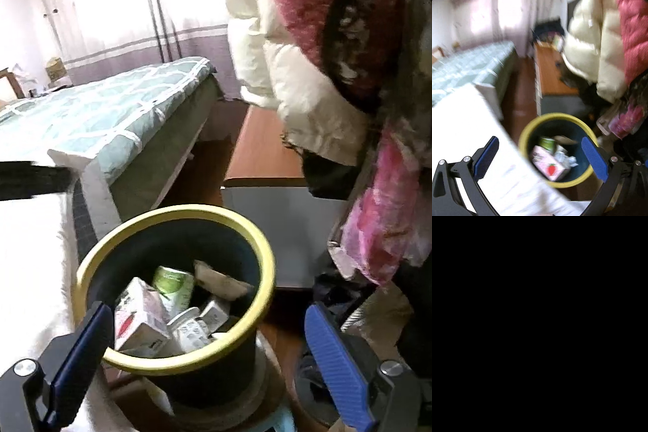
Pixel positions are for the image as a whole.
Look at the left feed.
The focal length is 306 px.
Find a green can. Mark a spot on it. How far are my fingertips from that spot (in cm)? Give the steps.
Where the fingertips would meet: pixel (210, 313), depth: about 12.9 cm
Green can: pixel (173, 284), depth: about 42.0 cm
Forward = object depth - fingertip depth = 42.0 - 12.9 = 29.1 cm
Right of the fingertips: about -4.8 cm
Down from the fingertips: about 4.0 cm
Distance = sqrt(forward^2 + right^2 + down^2) = sqrt(29.1^2 + (-4.8)^2 + 4.0^2) = 29.8 cm
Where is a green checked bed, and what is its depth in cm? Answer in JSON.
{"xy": [92, 118], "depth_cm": 137.6}
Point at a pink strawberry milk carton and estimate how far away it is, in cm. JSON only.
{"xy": [136, 316], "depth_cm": 31.5}
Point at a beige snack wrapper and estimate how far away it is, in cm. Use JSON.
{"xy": [221, 284], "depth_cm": 43.3}
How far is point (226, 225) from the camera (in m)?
0.40
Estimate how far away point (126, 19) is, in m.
2.54
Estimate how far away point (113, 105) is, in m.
1.45
